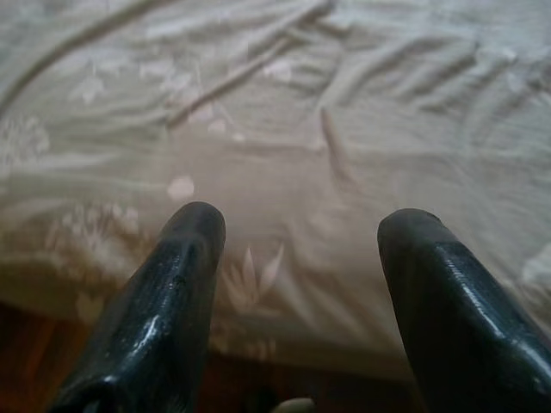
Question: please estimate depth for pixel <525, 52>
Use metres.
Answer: 0.358 metres

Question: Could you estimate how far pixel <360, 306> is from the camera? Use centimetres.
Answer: 27.7 centimetres

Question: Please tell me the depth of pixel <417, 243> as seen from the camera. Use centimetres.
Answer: 7.8 centimetres

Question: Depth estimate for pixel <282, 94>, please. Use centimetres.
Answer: 32.4 centimetres

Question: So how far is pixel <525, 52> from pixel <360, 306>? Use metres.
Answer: 0.324 metres

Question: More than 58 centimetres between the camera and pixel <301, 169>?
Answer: No

